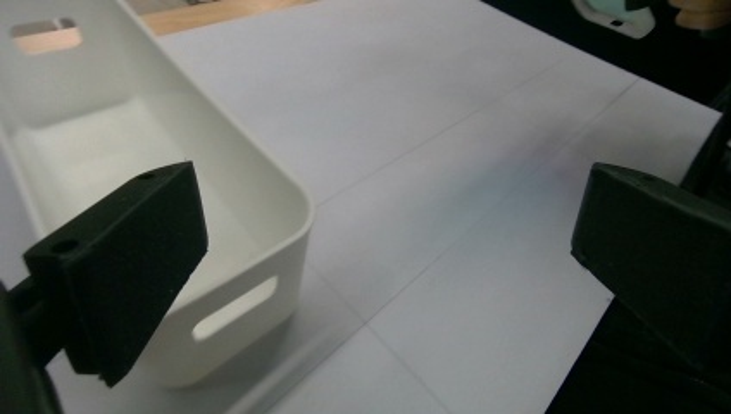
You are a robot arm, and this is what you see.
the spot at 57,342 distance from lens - 0.06m
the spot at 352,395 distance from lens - 0.21m
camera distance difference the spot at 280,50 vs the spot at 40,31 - 0.16m
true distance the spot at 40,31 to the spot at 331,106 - 0.23m
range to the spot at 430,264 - 0.27m
